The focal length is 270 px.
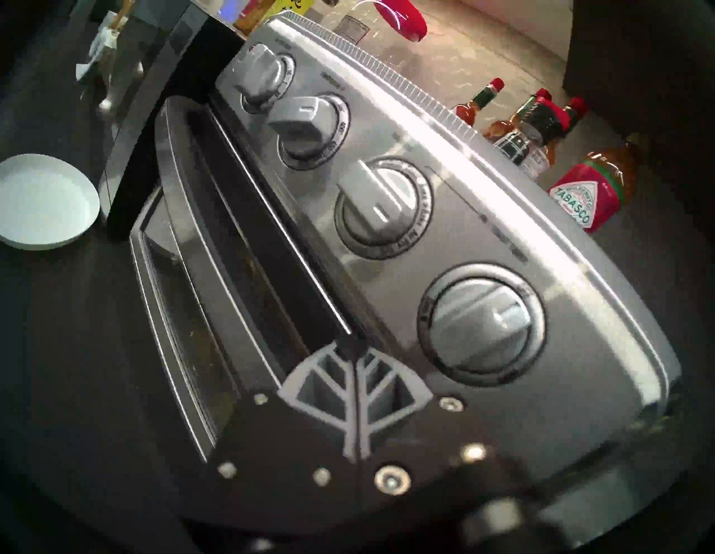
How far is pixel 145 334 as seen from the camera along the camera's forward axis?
28.1 cm

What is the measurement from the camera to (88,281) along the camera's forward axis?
264mm

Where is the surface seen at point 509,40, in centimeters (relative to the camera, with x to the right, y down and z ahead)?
(28.6, -42.5, 41.0)

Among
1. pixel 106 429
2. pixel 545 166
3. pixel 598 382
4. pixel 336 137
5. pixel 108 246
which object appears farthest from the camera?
pixel 108 246

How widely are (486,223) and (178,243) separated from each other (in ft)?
0.47

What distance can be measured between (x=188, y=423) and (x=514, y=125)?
422 mm

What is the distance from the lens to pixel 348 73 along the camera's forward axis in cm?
15.1

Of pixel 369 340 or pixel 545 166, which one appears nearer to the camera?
pixel 369 340

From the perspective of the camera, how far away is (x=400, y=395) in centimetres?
8.8

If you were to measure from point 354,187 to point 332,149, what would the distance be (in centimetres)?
4.5

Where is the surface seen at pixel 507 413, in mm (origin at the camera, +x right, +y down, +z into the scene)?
(62, 57, 101)

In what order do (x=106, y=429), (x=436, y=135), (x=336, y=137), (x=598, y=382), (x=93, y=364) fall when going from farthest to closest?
(x=93, y=364) > (x=106, y=429) > (x=336, y=137) > (x=436, y=135) > (x=598, y=382)

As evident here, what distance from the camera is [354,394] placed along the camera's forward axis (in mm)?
86

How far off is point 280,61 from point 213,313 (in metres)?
0.17

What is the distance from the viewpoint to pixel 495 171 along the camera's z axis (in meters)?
0.11

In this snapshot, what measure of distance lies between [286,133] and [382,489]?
16.6 cm

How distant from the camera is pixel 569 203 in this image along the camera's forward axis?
0.24 meters

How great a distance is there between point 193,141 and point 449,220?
0.17m

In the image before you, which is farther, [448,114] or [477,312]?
[448,114]

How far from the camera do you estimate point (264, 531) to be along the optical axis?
38 millimetres

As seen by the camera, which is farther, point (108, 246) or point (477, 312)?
point (108, 246)

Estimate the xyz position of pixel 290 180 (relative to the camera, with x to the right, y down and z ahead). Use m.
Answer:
(-0.039, -0.056, 0.164)

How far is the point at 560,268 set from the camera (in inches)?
3.78
